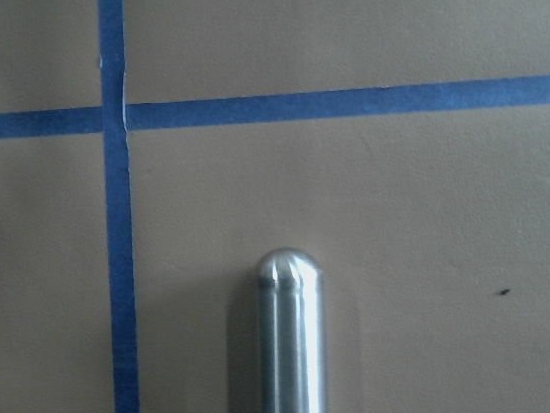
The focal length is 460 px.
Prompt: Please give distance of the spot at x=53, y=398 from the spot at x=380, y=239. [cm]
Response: 13.9

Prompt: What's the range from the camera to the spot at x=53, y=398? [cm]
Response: 17.9

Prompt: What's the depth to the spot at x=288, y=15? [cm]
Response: 16.5

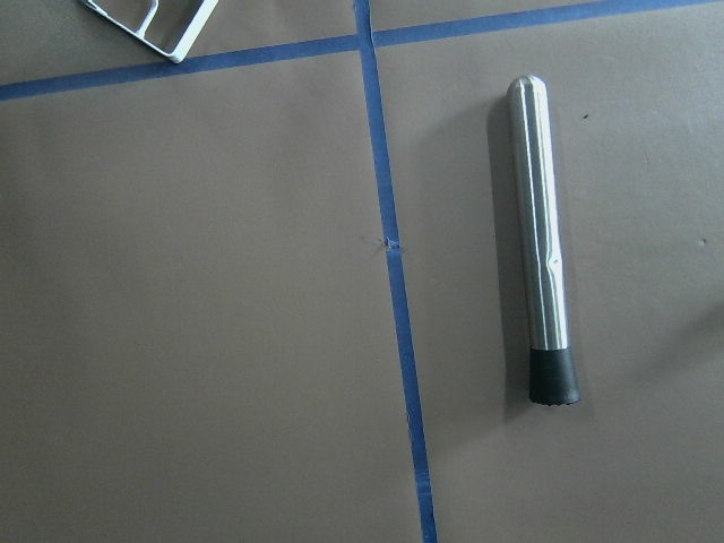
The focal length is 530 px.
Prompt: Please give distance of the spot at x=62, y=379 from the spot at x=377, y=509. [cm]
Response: 23.3

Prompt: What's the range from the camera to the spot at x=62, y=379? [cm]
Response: 35.8

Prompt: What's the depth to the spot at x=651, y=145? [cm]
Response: 34.6

